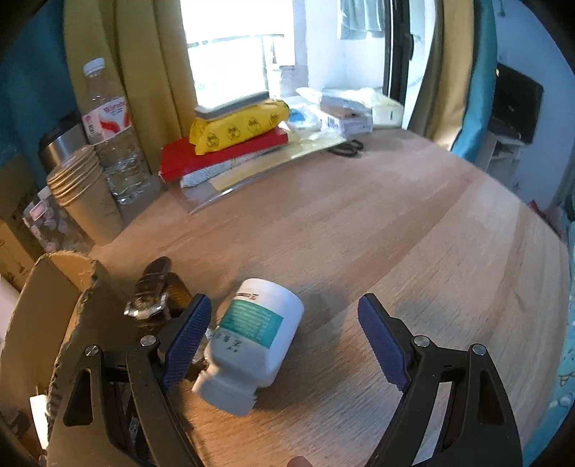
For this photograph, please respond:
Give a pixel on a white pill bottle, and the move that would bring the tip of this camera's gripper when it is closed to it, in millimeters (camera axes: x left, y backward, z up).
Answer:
[253, 345], offset (16, 30, -17)

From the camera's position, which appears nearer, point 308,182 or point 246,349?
point 246,349

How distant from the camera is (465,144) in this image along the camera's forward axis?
22.29 inches

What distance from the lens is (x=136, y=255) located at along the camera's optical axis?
0.660 feet

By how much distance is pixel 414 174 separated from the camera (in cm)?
25.7

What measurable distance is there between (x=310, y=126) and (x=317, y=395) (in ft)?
1.139

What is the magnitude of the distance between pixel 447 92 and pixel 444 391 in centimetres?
95.1

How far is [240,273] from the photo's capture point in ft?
0.583

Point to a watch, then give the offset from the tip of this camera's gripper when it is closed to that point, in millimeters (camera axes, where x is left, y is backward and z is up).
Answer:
(153,291), offset (69, 30, 7)

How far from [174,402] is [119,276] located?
0.143 m

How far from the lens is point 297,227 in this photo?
8.17 inches

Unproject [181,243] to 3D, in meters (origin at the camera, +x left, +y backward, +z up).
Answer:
(0.103, -0.206, -0.008)

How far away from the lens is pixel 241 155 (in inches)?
11.08

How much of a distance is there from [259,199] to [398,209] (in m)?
0.151

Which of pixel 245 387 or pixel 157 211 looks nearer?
pixel 245 387

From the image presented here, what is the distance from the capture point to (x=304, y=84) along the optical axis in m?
1.785

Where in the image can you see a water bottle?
(111, 137)

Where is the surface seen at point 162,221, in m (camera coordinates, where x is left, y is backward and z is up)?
(0.143, -0.234, 0.016)

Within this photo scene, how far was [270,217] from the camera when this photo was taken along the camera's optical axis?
220 millimetres

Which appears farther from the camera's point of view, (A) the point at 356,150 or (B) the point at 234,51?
(B) the point at 234,51
